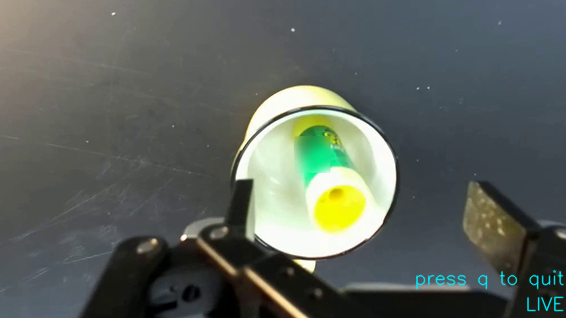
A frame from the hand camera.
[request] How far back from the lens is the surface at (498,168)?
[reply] 0.326 meters.
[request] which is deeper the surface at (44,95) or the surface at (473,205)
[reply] The surface at (44,95).
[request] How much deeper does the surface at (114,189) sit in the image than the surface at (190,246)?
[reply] 0.205 meters.
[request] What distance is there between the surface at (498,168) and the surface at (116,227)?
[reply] 0.308 meters.
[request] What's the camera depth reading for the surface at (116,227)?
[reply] 0.335 meters.
